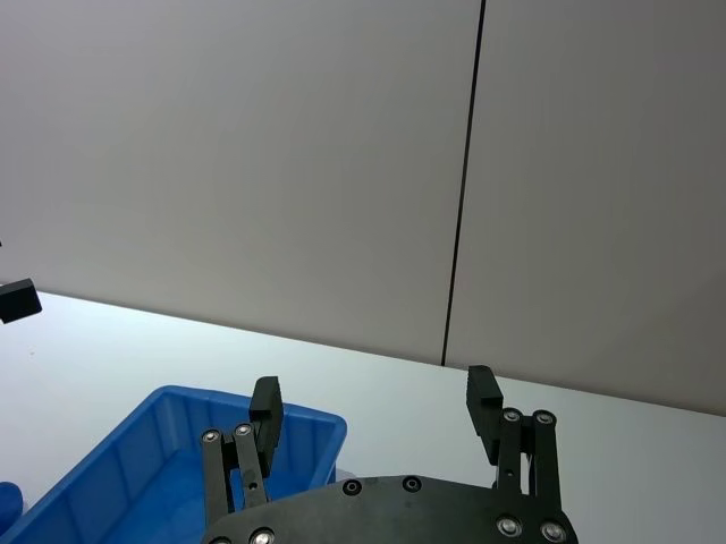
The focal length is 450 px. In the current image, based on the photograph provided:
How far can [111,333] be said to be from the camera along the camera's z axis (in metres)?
0.615

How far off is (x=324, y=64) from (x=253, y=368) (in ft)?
1.199

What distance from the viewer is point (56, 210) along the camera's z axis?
66.9 centimetres

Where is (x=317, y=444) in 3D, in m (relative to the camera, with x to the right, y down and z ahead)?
(-0.036, 0.146, 0.376)

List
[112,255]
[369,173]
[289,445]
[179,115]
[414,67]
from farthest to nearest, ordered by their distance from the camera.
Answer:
[112,255] > [179,115] > [369,173] > [414,67] > [289,445]

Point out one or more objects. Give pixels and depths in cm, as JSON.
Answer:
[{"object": "box", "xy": [171, 443], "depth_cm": 40.9}]

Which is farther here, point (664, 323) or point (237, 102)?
point (237, 102)

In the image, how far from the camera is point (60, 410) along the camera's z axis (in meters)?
0.476

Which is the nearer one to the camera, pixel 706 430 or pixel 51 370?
pixel 706 430

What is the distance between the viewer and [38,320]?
645 mm

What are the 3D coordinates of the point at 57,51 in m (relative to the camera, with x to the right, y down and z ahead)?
(-0.391, -0.286, 0.572)

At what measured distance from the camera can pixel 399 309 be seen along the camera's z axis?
568mm

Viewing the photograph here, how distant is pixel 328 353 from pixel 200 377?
0.161 m

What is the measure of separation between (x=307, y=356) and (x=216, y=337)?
137 mm

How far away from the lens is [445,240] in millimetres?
518

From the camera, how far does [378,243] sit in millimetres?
543

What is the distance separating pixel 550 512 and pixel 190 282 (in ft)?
2.039

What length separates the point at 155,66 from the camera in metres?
0.541
